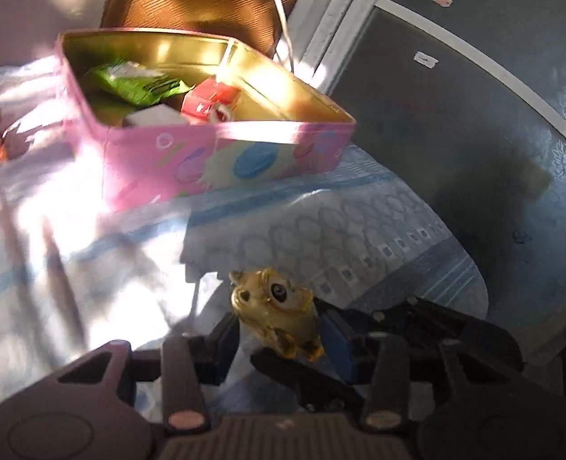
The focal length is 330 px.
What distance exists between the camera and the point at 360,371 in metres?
0.099

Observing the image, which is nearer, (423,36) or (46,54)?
(46,54)

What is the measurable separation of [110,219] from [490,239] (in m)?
0.554

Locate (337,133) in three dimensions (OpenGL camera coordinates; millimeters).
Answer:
(61, 109, -364)

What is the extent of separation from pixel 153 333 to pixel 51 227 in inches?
4.32

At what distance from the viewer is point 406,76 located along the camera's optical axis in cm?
51.2

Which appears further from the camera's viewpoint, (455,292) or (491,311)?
(491,311)

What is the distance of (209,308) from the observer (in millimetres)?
211

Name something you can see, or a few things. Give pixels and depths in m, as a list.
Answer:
- blue-and-white cloth [9,249]: 0.167 m
- yellow toy [278,316]: 0.144 m
- open pink tin [228,154]: 0.275 m

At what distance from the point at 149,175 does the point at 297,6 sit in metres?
0.557

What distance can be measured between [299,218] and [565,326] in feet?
1.730

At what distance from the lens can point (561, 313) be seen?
0.418 metres

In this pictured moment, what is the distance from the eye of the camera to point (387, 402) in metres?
0.061

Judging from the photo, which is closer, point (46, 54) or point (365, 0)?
point (46, 54)

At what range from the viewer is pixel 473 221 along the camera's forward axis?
0.507 meters

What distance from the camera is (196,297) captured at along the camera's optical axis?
213mm

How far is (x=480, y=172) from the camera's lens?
18.78 inches

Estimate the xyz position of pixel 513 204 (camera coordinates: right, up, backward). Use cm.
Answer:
(37.6, 4.5, -44.9)
